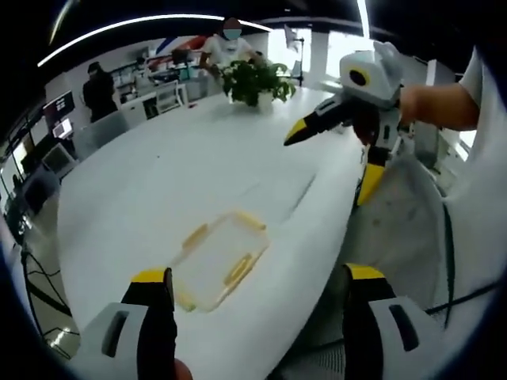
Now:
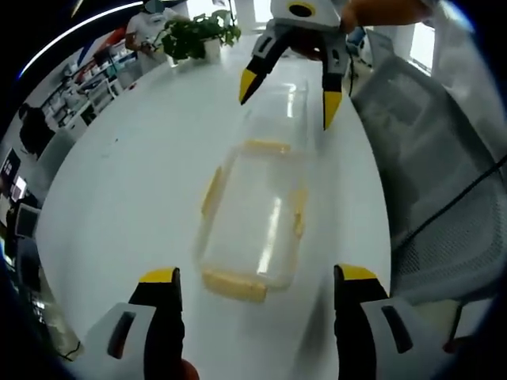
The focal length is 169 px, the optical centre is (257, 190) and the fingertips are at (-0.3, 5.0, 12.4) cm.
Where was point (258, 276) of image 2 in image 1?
[197, 299]
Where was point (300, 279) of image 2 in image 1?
[219, 313]
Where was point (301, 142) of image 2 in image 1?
[282, 220]
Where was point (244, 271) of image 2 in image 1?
[190, 293]
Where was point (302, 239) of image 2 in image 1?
[233, 291]
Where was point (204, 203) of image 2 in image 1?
[186, 242]
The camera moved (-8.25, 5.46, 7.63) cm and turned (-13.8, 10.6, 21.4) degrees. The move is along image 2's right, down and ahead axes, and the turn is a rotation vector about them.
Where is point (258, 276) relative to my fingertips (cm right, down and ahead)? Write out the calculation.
Match in image 1: (197, 299)
Lens distortion: too large to triangulate
Estimated depth: about 15.4 cm
Right of the camera: about 0.1 cm
Down from the camera: about 8.7 cm
Offset = (right, down, depth) - fingertips = (0.1, 8.7, 15.4) - (-0.3, 5.0, 12.4) = (0.4, 3.7, 3.0) cm
Is that point where the fingertips would close? no
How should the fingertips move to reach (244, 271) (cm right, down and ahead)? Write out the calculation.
Match in image 1: (190, 293)
Lens distortion: too large to triangulate
Estimated depth: about 15.8 cm
Right of the camera: about -1.3 cm
Down from the camera: about 8.3 cm
Offset = (right, down, depth) - fingertips = (-1.3, 8.3, 15.8) - (-0.3, 5.0, 12.4) = (-1.0, 3.3, 3.4) cm
Is that point where the fingertips would close? no
